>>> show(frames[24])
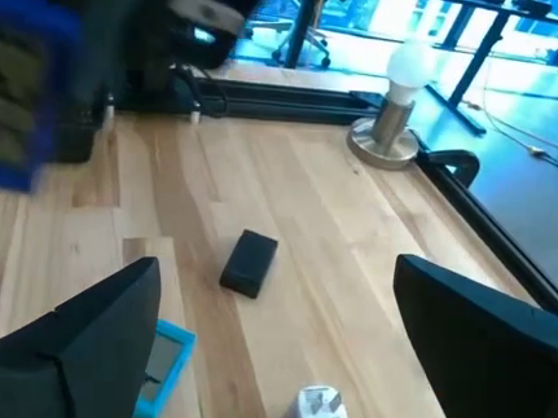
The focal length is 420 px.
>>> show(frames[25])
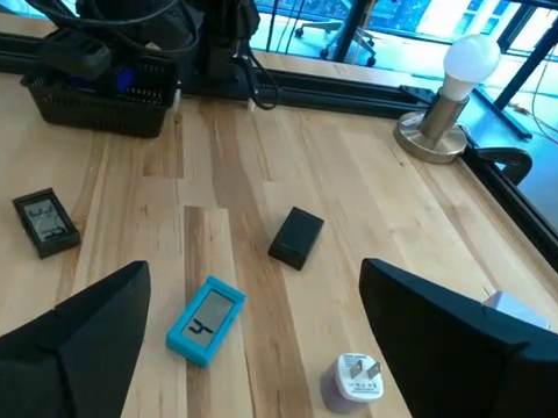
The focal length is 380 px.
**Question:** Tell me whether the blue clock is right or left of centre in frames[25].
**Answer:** Left.

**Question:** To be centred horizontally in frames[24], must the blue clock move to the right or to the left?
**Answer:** Right.

